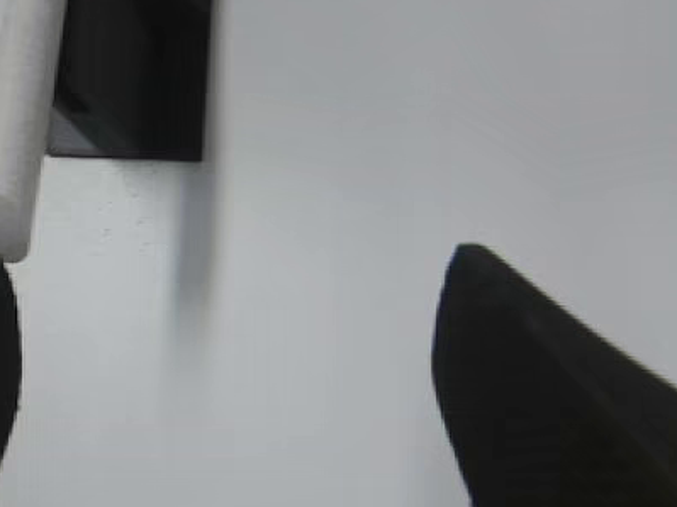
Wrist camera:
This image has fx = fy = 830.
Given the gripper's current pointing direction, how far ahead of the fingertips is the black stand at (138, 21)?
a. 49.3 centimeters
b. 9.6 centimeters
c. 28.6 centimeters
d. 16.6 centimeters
c
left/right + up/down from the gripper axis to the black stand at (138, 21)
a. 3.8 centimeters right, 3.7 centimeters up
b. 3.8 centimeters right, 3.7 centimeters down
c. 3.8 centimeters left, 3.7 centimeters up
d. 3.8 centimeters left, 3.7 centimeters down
d
